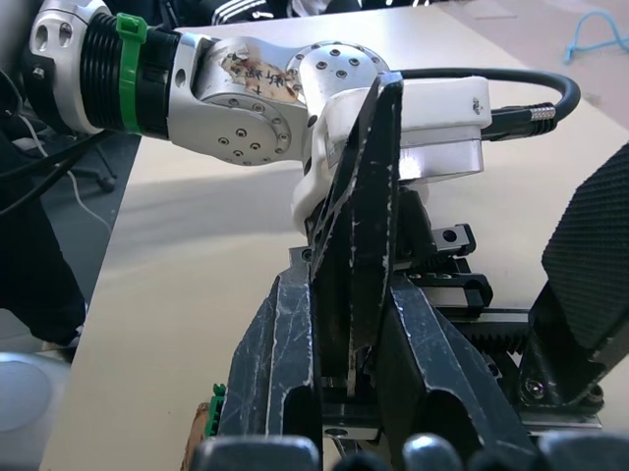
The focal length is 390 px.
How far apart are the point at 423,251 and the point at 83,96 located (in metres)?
0.169

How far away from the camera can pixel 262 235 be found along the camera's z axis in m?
0.235

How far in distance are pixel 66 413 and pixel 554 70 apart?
469 mm

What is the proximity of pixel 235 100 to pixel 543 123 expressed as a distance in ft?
0.425

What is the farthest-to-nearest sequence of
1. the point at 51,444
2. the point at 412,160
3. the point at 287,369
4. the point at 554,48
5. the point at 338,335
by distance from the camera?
1. the point at 554,48
2. the point at 51,444
3. the point at 412,160
4. the point at 338,335
5. the point at 287,369

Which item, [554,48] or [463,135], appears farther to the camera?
[554,48]

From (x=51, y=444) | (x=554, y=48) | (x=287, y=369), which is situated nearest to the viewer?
(x=287, y=369)

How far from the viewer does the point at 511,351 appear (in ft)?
0.372

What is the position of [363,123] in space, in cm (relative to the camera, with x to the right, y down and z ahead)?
(0.9, -2.0, 7.1)

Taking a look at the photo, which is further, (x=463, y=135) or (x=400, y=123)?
(x=463, y=135)

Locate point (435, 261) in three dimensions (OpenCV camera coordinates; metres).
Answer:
(0.040, 0.009, 0.127)

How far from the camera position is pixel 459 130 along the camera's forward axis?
0.343 ft

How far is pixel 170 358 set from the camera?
178 millimetres

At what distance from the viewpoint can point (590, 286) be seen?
76mm

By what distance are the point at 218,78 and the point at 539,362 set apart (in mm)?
171

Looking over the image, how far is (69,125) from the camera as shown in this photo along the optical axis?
0.620ft

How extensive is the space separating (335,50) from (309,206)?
0.088 meters

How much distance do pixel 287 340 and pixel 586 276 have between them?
6.1 cm

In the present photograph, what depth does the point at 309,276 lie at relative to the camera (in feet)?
0.265

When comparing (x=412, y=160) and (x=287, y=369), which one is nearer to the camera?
(x=287, y=369)

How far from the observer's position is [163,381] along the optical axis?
17.0 centimetres

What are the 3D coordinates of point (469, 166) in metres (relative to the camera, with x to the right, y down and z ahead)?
(0.043, -0.019, 0.107)

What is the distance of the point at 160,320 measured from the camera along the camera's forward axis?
19.4 centimetres
